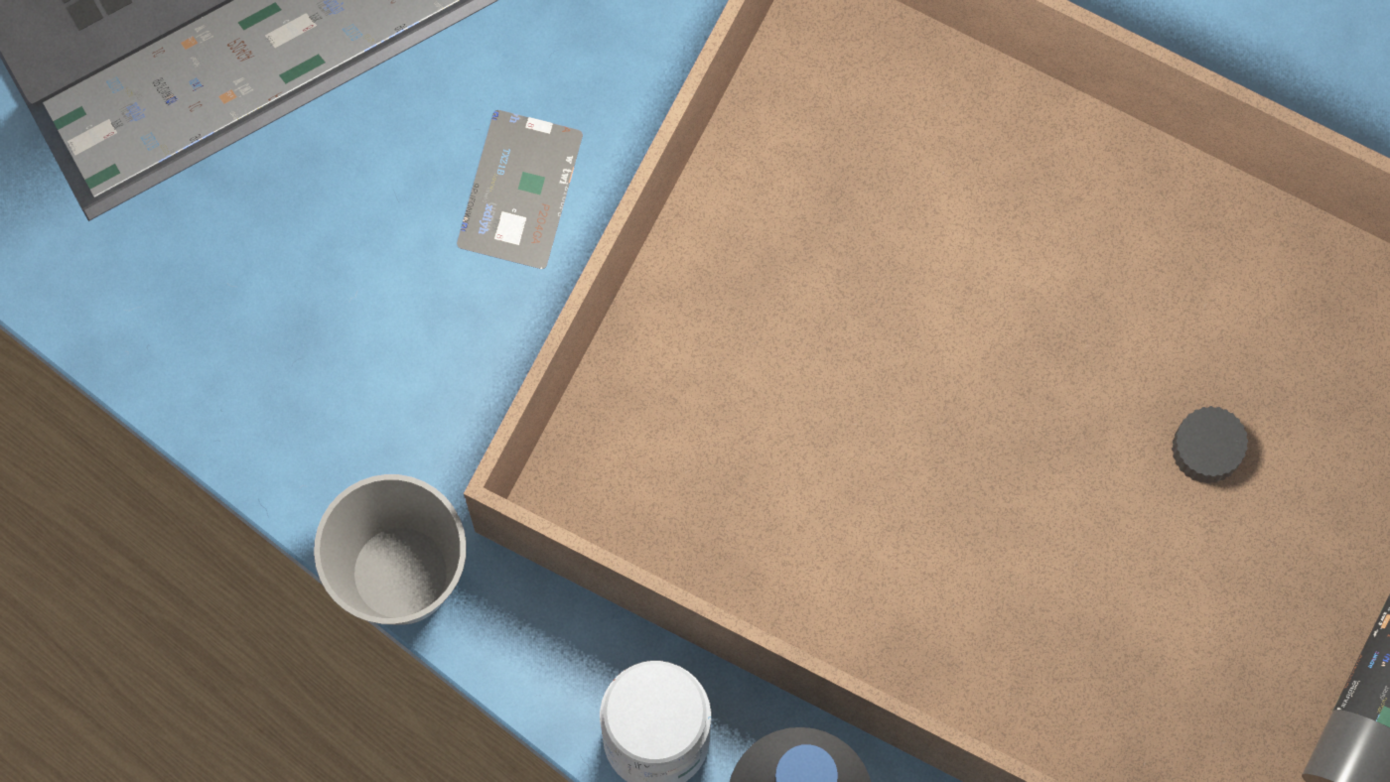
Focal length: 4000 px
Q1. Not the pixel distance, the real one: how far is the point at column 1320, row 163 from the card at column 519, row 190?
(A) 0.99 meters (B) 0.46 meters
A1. B

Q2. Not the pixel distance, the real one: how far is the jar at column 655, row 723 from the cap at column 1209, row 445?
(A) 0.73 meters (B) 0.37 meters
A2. B

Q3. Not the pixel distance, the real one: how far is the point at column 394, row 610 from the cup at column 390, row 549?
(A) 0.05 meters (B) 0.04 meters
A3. B

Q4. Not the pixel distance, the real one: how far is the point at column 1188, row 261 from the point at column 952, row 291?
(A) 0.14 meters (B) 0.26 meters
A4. A

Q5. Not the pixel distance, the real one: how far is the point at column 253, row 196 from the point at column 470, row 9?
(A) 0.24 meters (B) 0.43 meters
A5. A

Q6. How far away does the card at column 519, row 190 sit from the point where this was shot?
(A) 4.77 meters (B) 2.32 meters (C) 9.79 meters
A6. B

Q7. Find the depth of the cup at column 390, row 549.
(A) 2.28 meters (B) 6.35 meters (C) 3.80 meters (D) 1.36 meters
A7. A

